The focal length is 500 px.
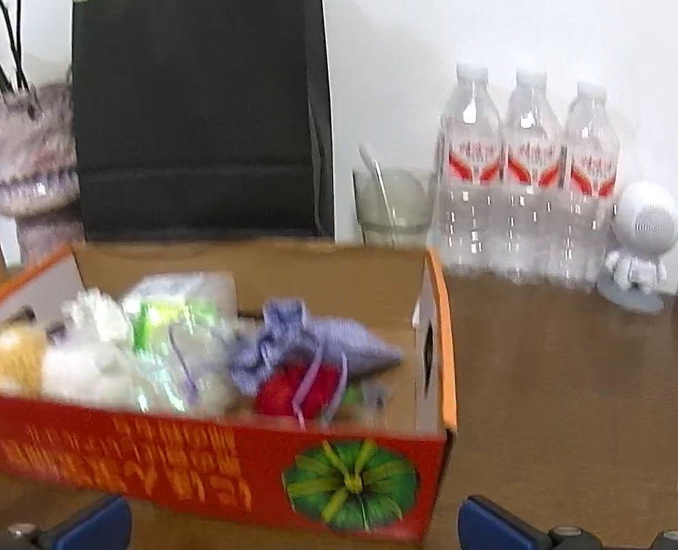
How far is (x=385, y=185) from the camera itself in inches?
20.74

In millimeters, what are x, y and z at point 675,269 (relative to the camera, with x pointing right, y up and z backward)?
(418, 29, -528)

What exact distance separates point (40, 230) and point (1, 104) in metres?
0.159

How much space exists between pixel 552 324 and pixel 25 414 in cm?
42.4

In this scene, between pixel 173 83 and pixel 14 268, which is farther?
pixel 14 268

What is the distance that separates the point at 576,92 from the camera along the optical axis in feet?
1.581

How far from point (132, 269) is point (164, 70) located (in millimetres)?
194

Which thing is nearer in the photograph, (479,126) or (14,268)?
(479,126)

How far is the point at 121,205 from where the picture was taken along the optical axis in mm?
483

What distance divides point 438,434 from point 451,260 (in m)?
0.362

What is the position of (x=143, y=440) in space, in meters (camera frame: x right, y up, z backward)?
(-0.087, -0.072, -0.204)

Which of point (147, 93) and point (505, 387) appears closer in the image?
point (505, 387)

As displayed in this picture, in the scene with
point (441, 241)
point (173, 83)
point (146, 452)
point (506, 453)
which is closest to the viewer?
point (146, 452)

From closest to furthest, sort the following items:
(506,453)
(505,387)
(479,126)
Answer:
(506,453), (505,387), (479,126)

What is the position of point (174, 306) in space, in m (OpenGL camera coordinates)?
(-0.117, -0.020, -0.346)

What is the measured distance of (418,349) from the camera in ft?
1.207

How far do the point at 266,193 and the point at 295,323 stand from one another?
0.227m

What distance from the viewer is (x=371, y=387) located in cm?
32.6

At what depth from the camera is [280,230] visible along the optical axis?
0.466 m

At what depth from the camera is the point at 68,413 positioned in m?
0.203

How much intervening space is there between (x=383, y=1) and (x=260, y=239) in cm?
29.1

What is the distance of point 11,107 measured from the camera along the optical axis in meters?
0.442

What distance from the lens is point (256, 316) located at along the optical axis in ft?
1.440
